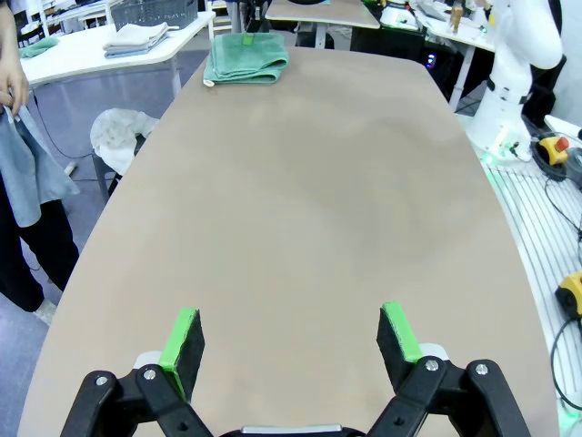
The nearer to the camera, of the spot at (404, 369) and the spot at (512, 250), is the spot at (404, 369).
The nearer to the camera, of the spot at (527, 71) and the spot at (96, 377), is the spot at (96, 377).
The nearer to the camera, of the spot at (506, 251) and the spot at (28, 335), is the spot at (506, 251).
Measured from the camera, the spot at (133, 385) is 8.9 centimeters away.
